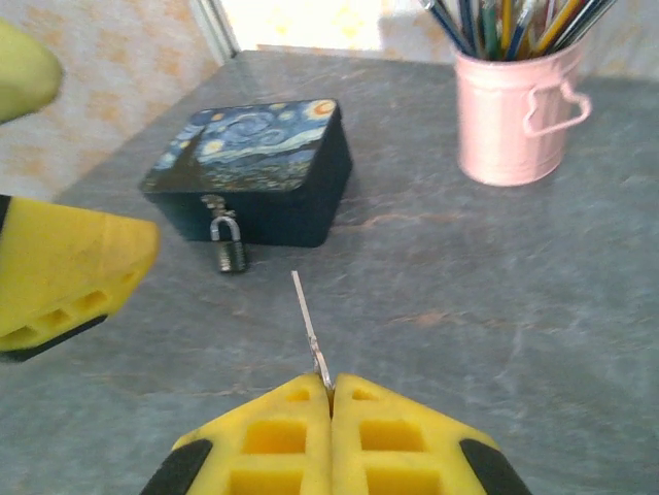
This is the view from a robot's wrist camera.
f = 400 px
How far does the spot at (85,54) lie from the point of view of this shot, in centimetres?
Roughly 60.7 cm from the viewpoint.
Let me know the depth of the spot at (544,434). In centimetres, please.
It's about 23.1 cm away.
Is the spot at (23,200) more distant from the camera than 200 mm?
No.
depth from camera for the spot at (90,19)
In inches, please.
23.6 in, roughly.
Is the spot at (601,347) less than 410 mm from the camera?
Yes.
